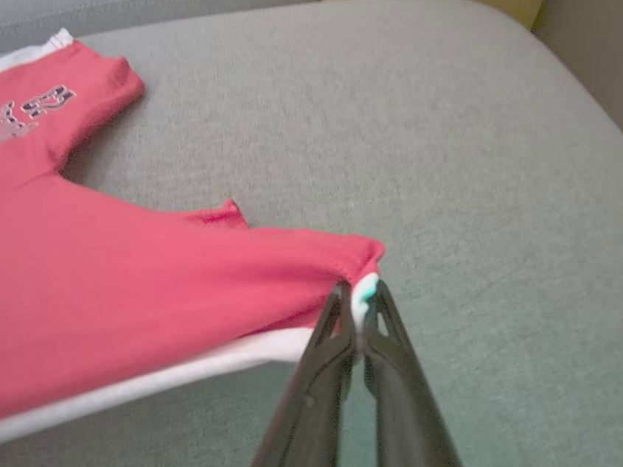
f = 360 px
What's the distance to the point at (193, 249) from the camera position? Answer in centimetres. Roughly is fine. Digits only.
18
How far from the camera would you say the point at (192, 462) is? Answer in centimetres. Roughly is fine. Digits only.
16
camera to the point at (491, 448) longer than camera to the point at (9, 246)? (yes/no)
no
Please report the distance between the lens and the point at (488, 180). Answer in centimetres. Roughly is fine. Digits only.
23
